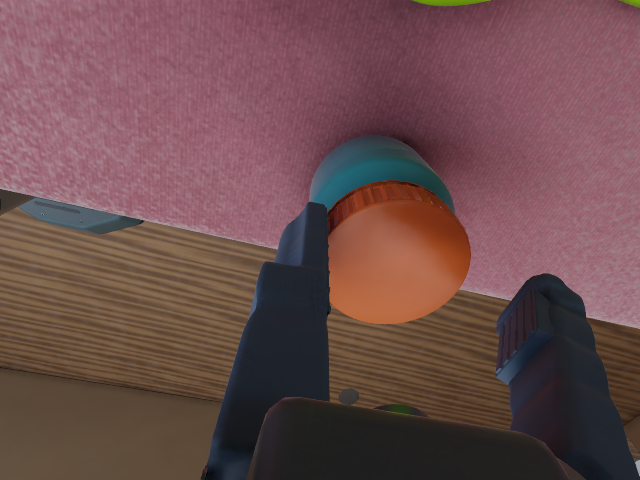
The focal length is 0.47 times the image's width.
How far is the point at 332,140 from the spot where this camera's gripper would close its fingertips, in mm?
83

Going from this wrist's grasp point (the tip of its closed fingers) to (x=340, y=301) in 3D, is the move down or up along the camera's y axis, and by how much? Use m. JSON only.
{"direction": "down", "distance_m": 0.033}

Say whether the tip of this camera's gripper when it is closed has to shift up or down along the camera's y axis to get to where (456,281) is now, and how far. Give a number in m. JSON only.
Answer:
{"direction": "down", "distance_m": 0.022}

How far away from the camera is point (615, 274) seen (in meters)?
0.258

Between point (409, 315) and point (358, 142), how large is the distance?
0.341 ft

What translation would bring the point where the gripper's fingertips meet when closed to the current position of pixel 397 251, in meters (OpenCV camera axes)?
(0.034, 0.008, -0.011)

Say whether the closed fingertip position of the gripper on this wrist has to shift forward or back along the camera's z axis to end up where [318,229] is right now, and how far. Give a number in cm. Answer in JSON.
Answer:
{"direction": "back", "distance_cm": 3.0}

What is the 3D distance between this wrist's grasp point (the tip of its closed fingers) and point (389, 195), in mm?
38

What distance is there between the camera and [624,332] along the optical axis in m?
1.358

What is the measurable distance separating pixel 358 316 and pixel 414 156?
0.298 feet

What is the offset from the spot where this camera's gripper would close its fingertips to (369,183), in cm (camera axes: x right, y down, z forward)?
(2.4, -2.5, 0.1)

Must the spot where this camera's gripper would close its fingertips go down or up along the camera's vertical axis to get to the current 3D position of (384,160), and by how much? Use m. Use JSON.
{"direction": "up", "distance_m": 0.037}

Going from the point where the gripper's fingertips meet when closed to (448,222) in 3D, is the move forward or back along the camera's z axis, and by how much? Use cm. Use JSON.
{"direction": "back", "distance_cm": 1.9}

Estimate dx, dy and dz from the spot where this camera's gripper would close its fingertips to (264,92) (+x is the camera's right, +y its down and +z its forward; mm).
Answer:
(-34, -87, 39)

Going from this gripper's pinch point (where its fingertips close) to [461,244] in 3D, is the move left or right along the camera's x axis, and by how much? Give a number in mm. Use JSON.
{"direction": "right", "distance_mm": 62}

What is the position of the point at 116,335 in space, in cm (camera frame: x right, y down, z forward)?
(-91.5, 42.9, 140.2)

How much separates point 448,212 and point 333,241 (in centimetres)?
5.0

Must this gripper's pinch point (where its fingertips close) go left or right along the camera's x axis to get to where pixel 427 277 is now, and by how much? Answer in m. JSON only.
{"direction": "right", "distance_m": 0.050}

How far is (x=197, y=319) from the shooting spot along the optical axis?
134.5 cm

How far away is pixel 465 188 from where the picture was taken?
22.1 cm
